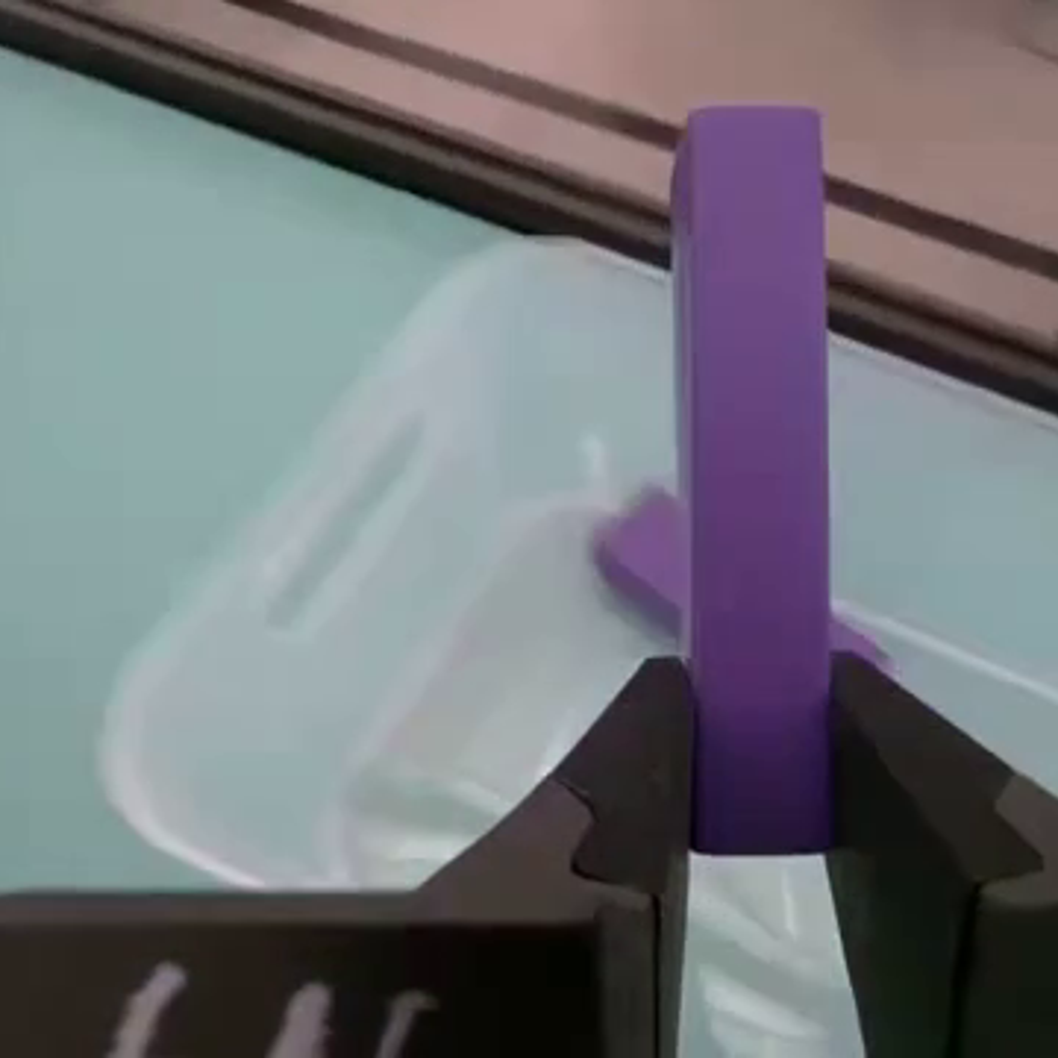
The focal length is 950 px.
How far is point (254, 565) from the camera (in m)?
0.247
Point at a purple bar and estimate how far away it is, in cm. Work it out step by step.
Location: (747, 166)
Edges: (746, 106), (759, 853)
Span in pixels = √((759 - 746)² + (853 - 106)²) = 747 px
Actual span ≈ 7.8 cm
Depth = focal length · actual span / span in pixels = 950 · 7.8 / 747 = 9.9 cm
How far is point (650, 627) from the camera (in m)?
0.242
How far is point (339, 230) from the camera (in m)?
0.311
